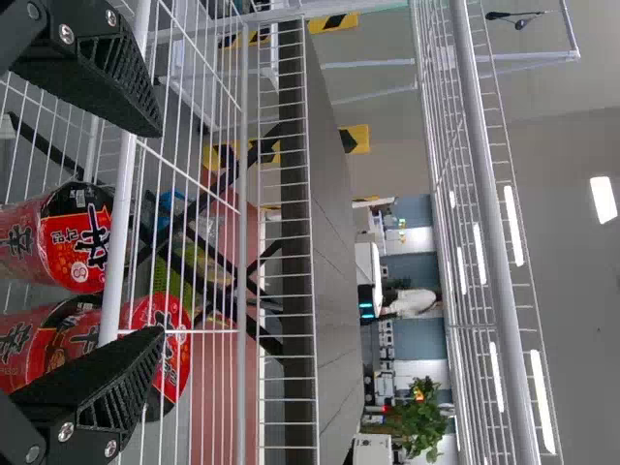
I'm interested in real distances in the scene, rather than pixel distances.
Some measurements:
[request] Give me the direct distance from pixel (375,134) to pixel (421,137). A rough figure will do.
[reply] 0.2 metres.
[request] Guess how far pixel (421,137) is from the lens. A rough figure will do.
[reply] 1.6 metres.
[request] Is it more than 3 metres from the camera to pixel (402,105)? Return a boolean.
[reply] False
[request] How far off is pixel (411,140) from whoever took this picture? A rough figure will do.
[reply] 1.7 metres.
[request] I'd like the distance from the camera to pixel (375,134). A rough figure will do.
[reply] 1.7 metres.
